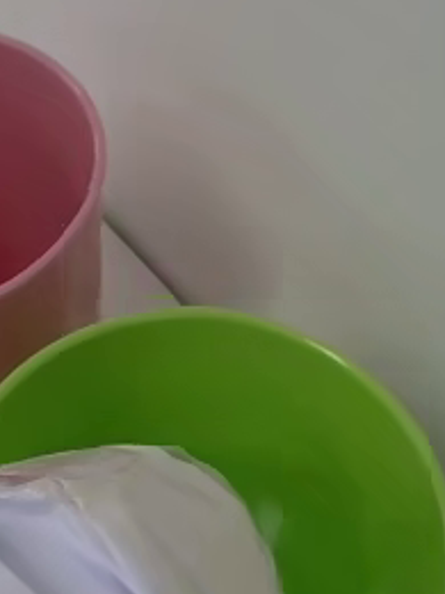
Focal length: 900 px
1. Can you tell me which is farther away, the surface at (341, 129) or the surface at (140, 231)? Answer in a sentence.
It would be the surface at (140, 231).
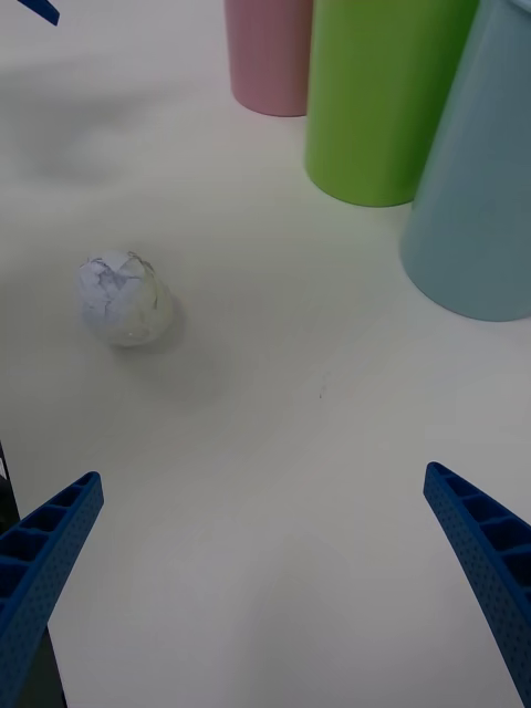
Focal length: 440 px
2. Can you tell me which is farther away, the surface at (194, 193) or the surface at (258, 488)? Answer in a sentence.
It would be the surface at (194, 193).
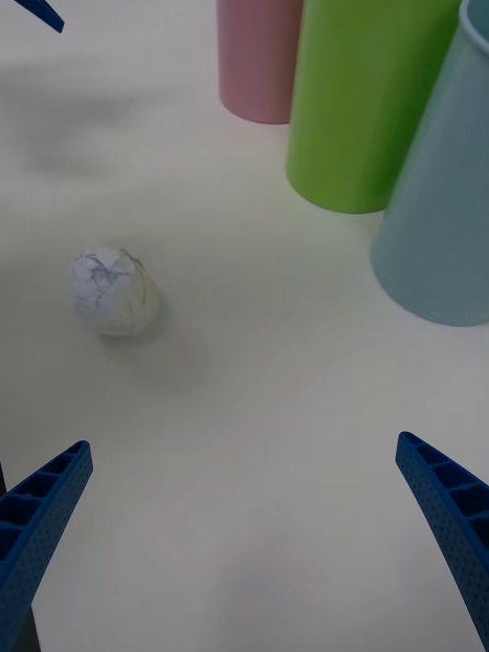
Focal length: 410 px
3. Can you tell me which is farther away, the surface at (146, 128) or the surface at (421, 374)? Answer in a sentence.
It would be the surface at (146, 128).
